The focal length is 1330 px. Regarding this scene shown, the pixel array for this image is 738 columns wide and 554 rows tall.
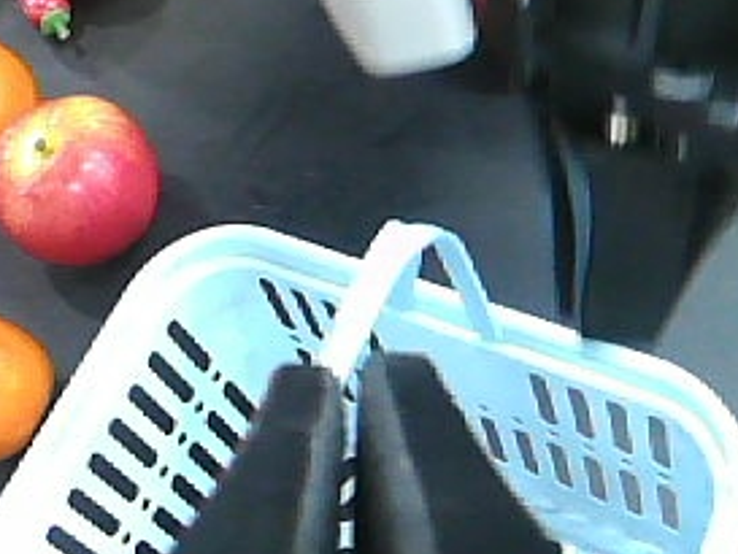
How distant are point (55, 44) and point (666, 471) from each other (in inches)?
20.41

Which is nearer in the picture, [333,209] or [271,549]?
[271,549]

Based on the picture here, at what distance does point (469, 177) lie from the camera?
29.39 inches

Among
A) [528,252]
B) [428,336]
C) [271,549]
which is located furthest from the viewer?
[528,252]

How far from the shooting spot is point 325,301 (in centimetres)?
57.5

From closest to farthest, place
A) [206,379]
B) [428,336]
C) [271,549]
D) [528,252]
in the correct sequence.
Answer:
1. [271,549]
2. [428,336]
3. [206,379]
4. [528,252]

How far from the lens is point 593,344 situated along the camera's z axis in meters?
0.519

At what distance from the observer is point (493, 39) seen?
0.346 metres

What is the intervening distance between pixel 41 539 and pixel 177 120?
0.329 meters

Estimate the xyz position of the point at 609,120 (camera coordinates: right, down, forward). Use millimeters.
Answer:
(61, -40, 339)

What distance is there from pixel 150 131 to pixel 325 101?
115 mm

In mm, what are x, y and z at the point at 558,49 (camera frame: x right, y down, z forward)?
(48, -57, 335)

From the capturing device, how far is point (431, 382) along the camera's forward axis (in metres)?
0.109

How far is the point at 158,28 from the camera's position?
867 millimetres

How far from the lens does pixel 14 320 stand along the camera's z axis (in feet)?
2.567

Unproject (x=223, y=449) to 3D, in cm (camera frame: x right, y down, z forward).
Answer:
(-7.0, 8.2, 65.3)

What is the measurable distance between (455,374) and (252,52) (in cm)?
32.2

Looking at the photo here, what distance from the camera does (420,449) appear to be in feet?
0.325

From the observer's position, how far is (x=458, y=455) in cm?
10.0

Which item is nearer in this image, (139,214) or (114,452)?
(114,452)

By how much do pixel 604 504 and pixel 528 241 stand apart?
16.3cm

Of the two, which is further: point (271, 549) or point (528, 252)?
point (528, 252)

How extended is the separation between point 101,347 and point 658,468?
235 mm
